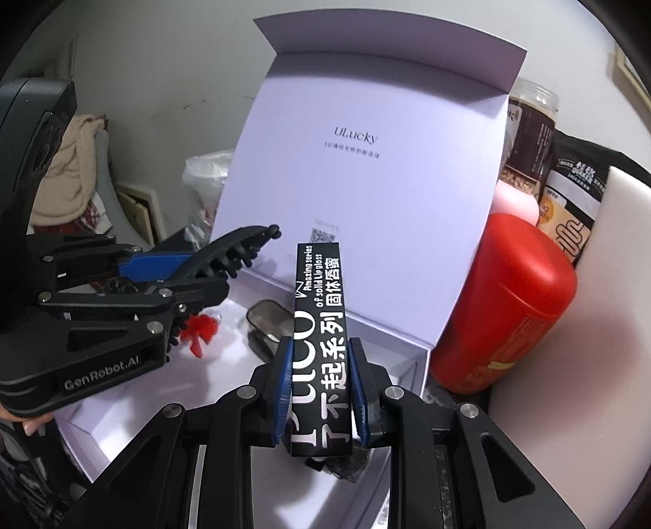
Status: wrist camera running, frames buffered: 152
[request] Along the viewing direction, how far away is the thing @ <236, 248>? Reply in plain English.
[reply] By my estimate, the thing @ <236, 248> is 15.4 cm from the camera.
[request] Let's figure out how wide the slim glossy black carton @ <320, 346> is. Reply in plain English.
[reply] The span of the slim glossy black carton @ <320, 346> from edge to edge is 2.4 cm.
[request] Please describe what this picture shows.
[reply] A black gripper holds a slim black carton with white lettering in front of an open pale box, with another black gripper on the left and a red container and other packages on the right.
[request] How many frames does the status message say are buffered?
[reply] The status message says 152 frames are buffered.
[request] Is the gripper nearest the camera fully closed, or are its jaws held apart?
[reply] Its jaws are held apart, with an item between them.
